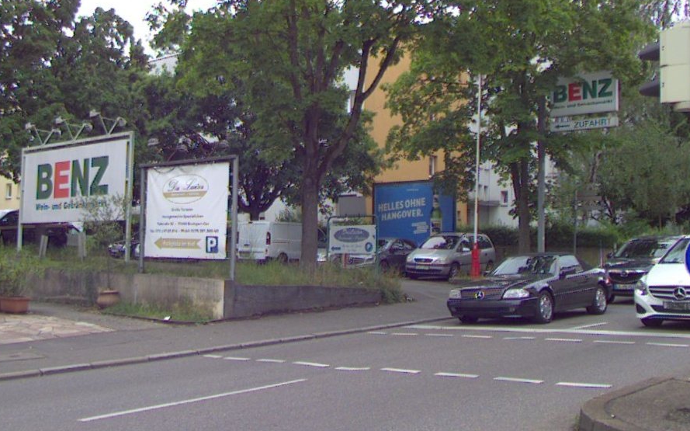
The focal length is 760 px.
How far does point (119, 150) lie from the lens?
17.9 m

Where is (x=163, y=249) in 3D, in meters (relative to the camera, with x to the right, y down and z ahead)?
(-3.91, 0.71, 16.03)

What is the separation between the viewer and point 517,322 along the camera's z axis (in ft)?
47.2

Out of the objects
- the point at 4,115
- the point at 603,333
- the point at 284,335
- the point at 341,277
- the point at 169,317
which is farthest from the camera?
the point at 4,115

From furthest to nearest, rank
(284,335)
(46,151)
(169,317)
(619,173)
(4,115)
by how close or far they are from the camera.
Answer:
(619,173) → (4,115) → (46,151) → (169,317) → (284,335)

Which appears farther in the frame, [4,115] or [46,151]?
[4,115]

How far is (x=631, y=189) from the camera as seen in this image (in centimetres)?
3556

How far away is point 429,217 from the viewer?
105ft

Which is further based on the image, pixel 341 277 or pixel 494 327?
pixel 341 277

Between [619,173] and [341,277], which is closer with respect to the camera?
[341,277]

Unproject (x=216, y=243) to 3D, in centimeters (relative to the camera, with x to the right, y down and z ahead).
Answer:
(-263, 54, 1528)

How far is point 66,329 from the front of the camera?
1247 centimetres

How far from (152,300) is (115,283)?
146 centimetres

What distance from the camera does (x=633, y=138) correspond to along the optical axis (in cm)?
3377

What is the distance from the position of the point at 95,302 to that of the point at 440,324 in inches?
295

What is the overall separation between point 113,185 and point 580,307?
10.8 meters

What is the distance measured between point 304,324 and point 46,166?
9825 mm

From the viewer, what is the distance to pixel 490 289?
15164 millimetres

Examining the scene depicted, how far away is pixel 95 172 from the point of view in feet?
60.5

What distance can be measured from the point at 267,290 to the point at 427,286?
6569mm

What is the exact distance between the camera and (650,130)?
1334 inches

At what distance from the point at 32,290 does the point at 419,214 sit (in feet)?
57.8

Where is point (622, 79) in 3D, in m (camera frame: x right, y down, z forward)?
(9.50, -4.59, 28.99)
